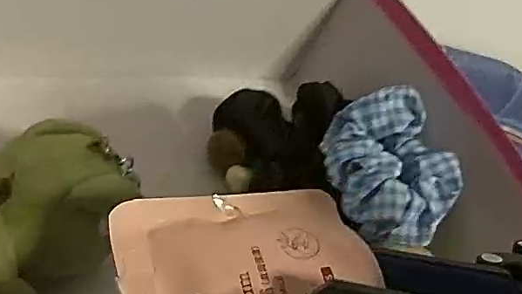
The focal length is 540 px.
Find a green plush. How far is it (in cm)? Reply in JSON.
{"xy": [59, 169], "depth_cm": 18.5}
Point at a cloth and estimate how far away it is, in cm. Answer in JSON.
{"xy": [398, 188], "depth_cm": 23.9}
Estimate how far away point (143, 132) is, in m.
0.297
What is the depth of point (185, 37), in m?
0.307
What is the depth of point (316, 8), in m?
0.320
